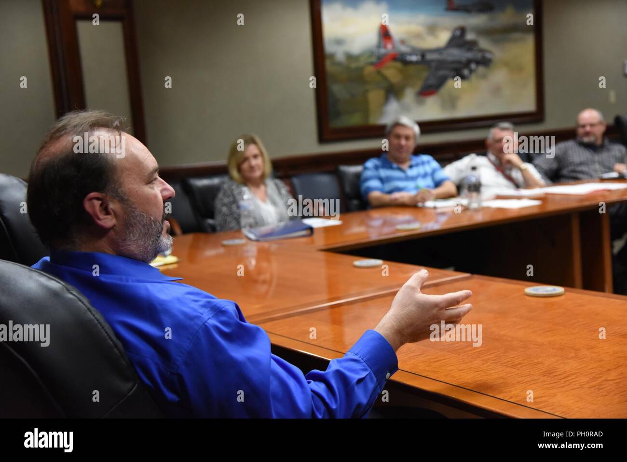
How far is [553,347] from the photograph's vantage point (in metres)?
1.50

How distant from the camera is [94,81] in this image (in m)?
4.71

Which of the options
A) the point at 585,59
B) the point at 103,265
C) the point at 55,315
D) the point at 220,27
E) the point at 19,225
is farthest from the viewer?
the point at 585,59

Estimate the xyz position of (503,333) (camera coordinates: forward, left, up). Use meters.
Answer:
(1.62, -0.43, -0.24)

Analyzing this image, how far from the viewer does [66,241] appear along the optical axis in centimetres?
121

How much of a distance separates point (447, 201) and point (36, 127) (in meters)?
2.82

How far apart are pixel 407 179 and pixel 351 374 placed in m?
3.69

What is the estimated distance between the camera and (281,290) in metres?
2.26

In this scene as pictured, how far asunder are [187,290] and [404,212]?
2998 mm

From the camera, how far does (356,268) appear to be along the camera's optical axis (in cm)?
252

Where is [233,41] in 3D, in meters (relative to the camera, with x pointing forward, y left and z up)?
(5.62, 0.64, 1.50)

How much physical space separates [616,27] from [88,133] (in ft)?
25.5

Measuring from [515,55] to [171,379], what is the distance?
21.5 ft

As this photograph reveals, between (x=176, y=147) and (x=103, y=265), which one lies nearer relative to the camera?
(x=103, y=265)

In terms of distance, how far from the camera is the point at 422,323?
1.39 meters

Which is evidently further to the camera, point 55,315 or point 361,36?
point 361,36

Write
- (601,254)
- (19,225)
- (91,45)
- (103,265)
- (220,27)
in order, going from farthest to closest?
(220,27) > (91,45) > (601,254) > (19,225) > (103,265)

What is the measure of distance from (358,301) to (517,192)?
282 cm

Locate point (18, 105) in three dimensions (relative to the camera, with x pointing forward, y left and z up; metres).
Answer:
(4.79, 1.99, 0.84)

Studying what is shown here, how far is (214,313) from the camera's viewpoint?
1134 millimetres

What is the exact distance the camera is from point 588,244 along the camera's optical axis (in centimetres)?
396

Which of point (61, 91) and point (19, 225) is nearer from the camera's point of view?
point (19, 225)

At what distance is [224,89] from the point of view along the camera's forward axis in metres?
5.61
